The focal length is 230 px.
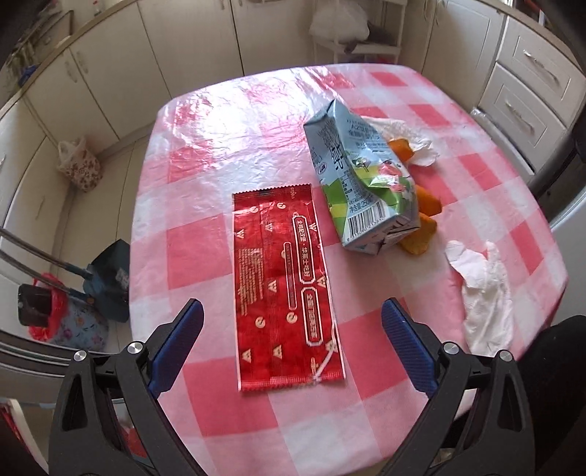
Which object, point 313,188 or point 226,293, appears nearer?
point 226,293

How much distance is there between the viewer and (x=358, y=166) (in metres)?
0.14

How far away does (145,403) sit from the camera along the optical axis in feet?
0.13

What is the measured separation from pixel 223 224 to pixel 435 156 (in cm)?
22.8

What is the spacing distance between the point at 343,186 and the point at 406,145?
0.332 ft

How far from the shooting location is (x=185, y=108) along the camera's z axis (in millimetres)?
277

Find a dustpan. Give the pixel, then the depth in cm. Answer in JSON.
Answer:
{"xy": [109, 282], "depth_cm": 53.9}

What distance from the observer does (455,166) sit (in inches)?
8.04

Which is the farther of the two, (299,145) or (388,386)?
(299,145)

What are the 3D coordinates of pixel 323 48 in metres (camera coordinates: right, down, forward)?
(0.150, -0.880, 0.766)

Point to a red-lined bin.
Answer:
[48,311]

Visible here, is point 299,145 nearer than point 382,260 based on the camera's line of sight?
No

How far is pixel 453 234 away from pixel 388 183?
3.96 inches

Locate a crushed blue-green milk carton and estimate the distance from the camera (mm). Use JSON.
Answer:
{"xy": [361, 182], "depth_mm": 140}

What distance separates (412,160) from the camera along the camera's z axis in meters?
0.20

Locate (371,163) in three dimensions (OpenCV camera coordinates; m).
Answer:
(0.054, -0.051, 0.141)

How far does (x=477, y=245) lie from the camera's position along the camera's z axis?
0.16 m

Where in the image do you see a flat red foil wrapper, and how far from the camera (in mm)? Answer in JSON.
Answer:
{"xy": [286, 289], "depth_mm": 153}

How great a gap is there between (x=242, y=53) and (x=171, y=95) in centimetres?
39.4

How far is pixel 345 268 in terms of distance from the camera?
0.16 metres

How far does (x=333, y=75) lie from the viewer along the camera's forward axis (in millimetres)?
302

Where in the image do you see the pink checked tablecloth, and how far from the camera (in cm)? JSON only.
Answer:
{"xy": [227, 154], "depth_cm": 22.0}
